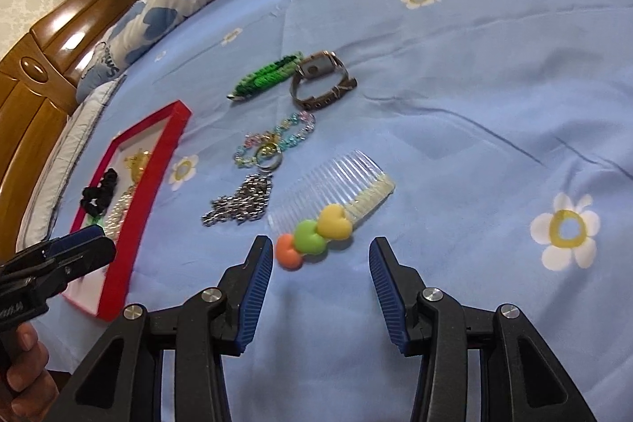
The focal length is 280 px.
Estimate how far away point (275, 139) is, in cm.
23.0
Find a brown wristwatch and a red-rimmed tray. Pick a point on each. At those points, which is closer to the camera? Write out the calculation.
Brown wristwatch: at (318, 64), depth: about 25.4 cm
Red-rimmed tray: at (110, 291), depth: about 18.3 cm
Compare the depths: 18.3 < 25.4
Closer: red-rimmed tray
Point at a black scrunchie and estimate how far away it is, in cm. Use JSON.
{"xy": [103, 193], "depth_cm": 31.1}
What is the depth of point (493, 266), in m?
0.107
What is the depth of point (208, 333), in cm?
6.0
